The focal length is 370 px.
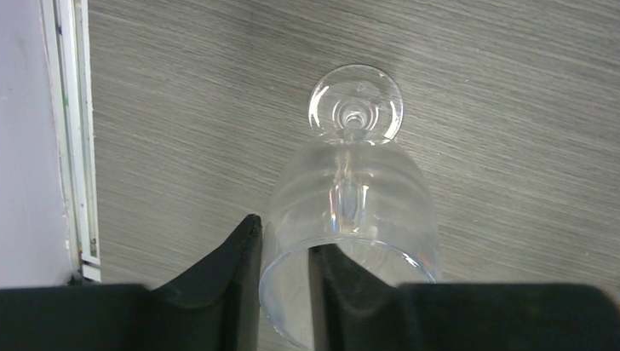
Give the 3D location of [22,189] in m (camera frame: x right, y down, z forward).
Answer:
(-0.283, 0.014, 0.346)

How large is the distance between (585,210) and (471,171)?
91 mm

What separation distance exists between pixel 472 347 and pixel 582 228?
0.325 metres

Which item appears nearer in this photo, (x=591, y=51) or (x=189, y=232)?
(x=591, y=51)

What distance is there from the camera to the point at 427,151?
27.7 cm

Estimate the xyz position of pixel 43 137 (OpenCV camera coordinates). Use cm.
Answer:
(-26.6, -3.8, 35.3)

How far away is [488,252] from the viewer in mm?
313

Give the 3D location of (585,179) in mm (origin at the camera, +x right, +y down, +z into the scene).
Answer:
(197, 3, 271)

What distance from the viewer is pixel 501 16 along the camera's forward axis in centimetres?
22.9

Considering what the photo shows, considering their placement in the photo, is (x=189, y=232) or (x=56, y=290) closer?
(x=56, y=290)

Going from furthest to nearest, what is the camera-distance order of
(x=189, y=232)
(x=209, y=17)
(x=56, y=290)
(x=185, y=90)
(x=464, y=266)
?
(x=189, y=232) > (x=464, y=266) > (x=185, y=90) > (x=209, y=17) > (x=56, y=290)

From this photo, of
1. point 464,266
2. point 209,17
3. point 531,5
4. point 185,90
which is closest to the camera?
point 531,5

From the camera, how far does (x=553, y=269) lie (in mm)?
312

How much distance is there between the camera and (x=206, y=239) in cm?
35.1

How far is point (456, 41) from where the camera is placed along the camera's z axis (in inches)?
9.40

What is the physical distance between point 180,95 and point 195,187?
0.082m

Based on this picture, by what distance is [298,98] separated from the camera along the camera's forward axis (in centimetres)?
27.1

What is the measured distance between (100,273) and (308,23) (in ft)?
1.160

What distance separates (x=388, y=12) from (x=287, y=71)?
77 mm

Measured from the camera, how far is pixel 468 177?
0.283 meters

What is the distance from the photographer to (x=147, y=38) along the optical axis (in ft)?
0.868

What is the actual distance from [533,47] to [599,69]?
0.043 meters

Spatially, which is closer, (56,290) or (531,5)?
(56,290)
